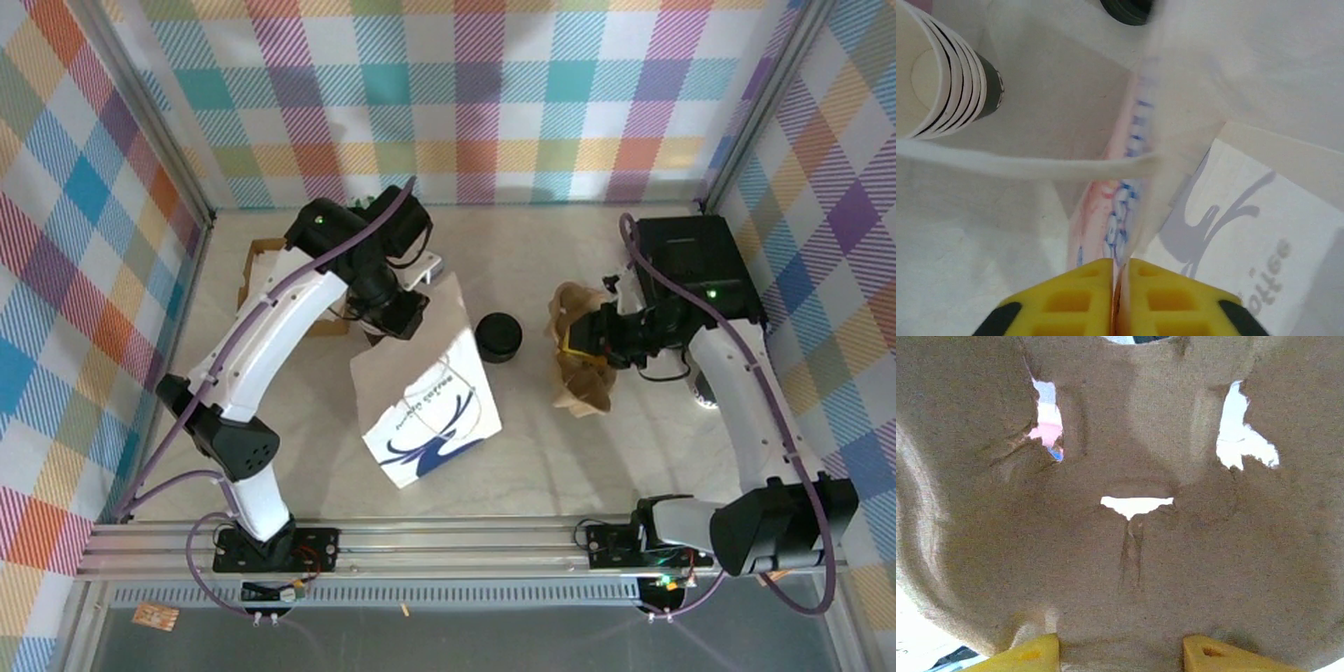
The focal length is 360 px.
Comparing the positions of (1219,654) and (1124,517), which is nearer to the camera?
(1219,654)

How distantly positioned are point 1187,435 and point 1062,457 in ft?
0.112

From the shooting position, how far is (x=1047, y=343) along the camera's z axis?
0.084 metres

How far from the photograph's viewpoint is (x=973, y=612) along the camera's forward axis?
0.278 feet

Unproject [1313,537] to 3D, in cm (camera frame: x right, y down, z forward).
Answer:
(4.2, 0.7, 7.7)

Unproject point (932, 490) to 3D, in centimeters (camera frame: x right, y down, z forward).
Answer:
(-3.9, -0.3, 7.4)

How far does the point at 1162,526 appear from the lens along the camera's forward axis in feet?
0.329

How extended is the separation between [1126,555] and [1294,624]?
0.142 ft

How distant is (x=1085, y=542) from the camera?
100mm

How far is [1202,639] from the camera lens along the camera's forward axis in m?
0.083

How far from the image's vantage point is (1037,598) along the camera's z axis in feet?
0.298

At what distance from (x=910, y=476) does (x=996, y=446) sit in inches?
0.80

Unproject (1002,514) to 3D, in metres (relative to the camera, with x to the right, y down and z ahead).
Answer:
(-0.030, 0.003, 0.092)

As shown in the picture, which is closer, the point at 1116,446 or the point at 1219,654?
the point at 1219,654

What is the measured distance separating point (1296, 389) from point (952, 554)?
0.081 m

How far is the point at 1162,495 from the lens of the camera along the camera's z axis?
103mm

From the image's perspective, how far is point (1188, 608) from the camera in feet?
0.287

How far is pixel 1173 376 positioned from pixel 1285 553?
0.050m

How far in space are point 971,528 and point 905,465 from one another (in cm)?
2.0

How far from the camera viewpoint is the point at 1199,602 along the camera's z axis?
3.47 inches
